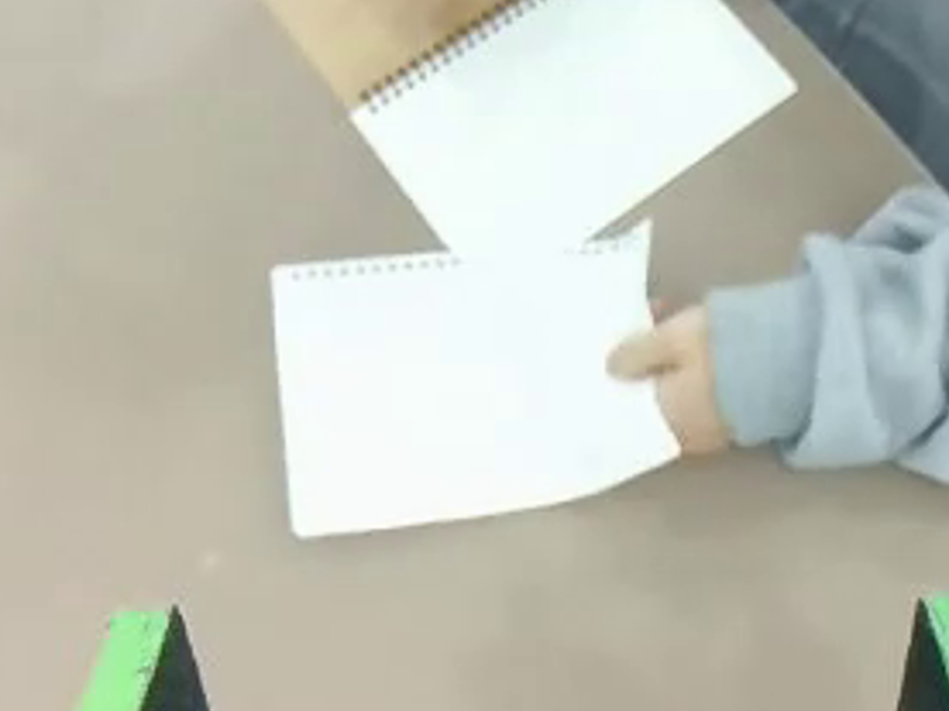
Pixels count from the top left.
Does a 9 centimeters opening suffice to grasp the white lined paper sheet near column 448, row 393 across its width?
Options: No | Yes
No
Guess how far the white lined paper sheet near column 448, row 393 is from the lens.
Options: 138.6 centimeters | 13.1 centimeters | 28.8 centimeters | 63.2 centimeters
63.2 centimeters
